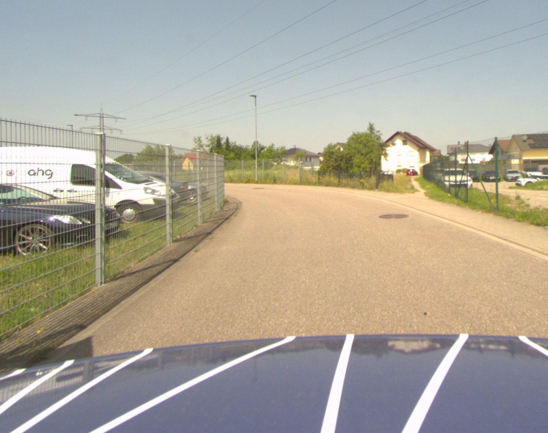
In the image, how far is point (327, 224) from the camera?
9.61 meters

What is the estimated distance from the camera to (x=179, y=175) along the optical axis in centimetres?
852

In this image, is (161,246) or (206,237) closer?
(161,246)

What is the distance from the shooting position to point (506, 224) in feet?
23.9

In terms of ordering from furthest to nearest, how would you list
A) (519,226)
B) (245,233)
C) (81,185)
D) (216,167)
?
(216,167) → (245,233) → (519,226) → (81,185)

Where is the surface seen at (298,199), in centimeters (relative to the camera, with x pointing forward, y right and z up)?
(1686, 132, 82)

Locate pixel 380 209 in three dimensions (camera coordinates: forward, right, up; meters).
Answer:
(12.06, 3.96, 0.22)

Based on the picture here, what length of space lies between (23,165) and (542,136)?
63.7m

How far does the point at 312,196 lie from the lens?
59.4ft

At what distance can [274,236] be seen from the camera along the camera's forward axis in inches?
344

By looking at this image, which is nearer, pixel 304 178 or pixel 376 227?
pixel 376 227

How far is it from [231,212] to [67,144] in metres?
9.15

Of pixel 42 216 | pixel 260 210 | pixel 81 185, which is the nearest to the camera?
pixel 42 216

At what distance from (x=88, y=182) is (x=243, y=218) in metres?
7.17

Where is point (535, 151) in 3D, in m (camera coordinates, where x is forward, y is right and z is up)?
(45.13, 41.31, 9.66)

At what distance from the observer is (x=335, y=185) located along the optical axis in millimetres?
22383

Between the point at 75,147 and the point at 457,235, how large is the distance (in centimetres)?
704

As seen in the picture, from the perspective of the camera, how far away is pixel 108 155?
5.49 meters

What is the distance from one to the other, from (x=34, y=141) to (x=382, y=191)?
16301 mm

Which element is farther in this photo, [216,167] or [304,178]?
[304,178]

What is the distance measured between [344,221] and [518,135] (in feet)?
187

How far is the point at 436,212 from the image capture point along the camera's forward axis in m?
10.0

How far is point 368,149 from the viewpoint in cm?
4774
